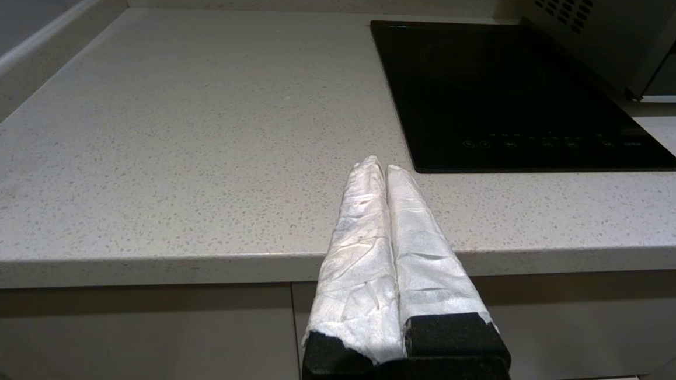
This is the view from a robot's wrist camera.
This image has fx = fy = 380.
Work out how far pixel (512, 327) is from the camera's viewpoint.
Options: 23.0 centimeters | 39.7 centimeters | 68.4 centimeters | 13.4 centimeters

39.7 centimeters

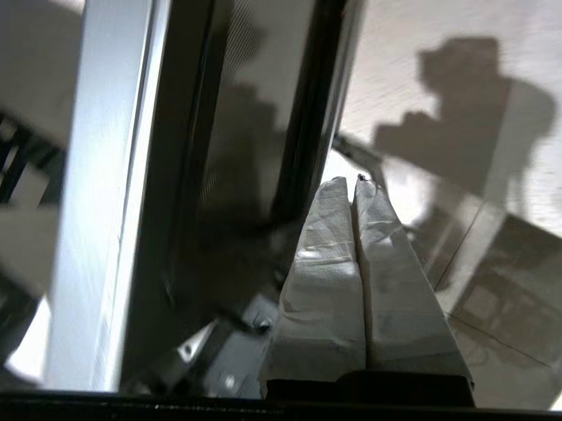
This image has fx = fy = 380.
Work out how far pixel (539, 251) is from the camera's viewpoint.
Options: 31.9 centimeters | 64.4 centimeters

31.9 centimeters

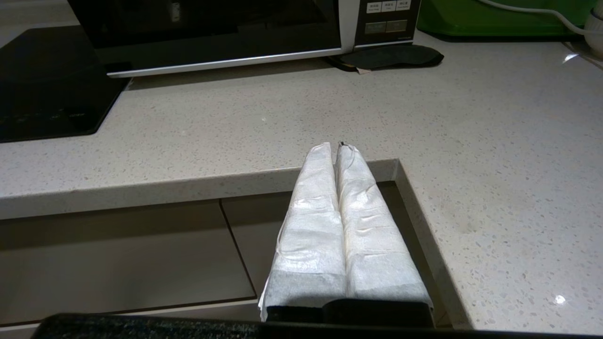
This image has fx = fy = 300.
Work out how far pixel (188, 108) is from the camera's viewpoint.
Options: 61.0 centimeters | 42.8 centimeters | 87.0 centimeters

42.8 centimeters

